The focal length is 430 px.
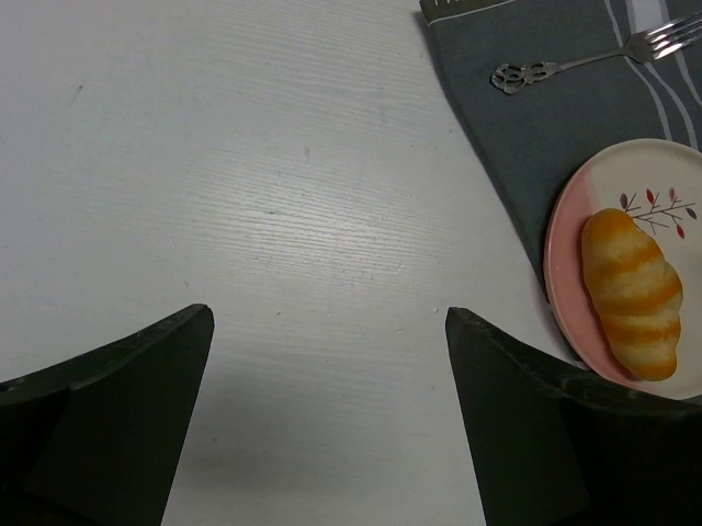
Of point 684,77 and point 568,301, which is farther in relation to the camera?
point 684,77

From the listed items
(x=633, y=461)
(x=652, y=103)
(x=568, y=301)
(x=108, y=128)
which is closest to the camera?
(x=633, y=461)

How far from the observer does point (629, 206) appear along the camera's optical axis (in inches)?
13.61

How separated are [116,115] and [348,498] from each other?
0.303 meters

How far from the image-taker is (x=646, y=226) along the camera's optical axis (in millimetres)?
348

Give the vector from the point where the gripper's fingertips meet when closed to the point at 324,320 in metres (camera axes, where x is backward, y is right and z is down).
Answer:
(-0.151, -0.008, 0.020)

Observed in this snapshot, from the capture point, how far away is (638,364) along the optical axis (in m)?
0.311

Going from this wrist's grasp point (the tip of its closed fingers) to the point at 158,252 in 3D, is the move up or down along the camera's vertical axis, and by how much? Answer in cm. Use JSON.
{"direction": "up", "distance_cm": 2.6}

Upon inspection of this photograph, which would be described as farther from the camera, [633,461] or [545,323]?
[545,323]

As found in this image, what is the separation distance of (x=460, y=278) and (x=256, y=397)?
169mm

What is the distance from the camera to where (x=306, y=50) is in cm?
31.3

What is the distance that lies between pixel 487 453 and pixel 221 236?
9.00 inches

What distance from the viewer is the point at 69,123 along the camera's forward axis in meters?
0.280

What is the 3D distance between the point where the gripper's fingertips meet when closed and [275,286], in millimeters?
152

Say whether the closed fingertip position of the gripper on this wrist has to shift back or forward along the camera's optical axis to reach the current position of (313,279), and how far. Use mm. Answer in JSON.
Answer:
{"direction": "forward", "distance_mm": 152}

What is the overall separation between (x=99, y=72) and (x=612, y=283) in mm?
385

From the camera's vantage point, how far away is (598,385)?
81mm

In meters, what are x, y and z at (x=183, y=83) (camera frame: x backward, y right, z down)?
(-0.295, -0.110, -0.127)

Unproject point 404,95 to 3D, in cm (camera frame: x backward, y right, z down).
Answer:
(-32.5, 4.7, -13.0)

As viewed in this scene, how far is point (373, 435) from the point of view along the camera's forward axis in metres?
0.301

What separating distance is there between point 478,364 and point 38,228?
11.11 inches

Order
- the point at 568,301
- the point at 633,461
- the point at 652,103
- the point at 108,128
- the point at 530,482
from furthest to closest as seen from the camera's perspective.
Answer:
the point at 652,103
the point at 568,301
the point at 108,128
the point at 530,482
the point at 633,461

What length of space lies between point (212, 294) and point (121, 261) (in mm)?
62

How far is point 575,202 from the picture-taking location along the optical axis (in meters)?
0.334

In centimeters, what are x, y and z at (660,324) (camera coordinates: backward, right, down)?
(-30.2, 22.6, 4.1)

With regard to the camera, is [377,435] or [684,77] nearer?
[377,435]

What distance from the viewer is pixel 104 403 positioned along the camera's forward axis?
0.085 metres
